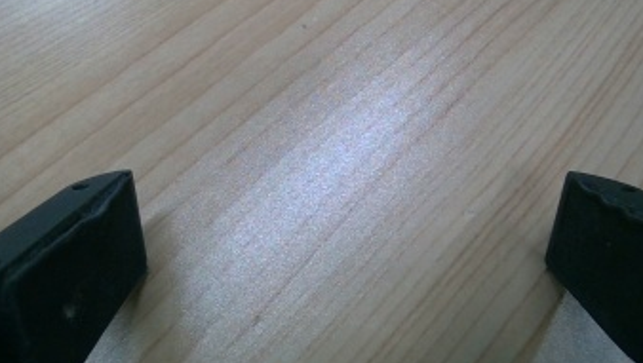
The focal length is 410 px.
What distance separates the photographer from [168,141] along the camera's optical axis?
0.354 ft

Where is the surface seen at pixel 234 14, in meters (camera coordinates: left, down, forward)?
(0.026, -0.051, 0.126)

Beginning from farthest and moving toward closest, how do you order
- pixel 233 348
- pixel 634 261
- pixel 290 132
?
pixel 290 132
pixel 233 348
pixel 634 261

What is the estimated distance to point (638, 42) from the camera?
124mm

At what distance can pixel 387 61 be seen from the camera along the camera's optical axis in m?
0.120

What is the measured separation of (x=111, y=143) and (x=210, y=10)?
0.051m

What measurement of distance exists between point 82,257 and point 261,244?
40 millimetres

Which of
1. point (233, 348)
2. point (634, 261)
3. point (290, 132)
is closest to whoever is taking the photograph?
point (634, 261)

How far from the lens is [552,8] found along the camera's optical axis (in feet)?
0.425

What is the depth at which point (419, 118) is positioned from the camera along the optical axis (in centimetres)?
11.2

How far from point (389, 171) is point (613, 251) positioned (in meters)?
0.051

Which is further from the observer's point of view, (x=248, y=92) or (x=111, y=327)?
(x=248, y=92)

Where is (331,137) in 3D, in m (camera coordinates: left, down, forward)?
(-0.003, -0.011, 0.109)

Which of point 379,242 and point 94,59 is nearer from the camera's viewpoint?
point 379,242

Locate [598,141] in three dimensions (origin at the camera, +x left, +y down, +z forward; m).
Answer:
(-0.074, -0.011, 0.110)

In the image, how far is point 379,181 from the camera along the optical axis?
105 millimetres

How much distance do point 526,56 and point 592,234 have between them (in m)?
0.068

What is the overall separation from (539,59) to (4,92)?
0.152 m

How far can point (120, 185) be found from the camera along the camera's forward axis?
0.252ft

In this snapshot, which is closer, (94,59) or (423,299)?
(423,299)

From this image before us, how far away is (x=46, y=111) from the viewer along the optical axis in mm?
111

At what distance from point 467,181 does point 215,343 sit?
71mm

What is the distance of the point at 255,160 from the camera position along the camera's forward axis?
0.106 meters
